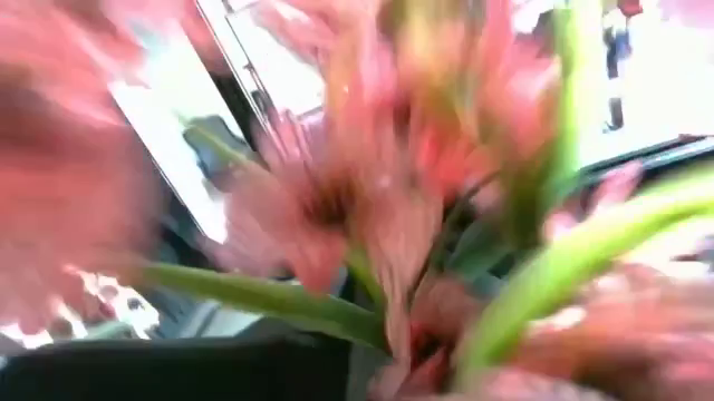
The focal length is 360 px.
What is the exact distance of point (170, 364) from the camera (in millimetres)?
35

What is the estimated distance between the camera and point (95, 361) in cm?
3.5
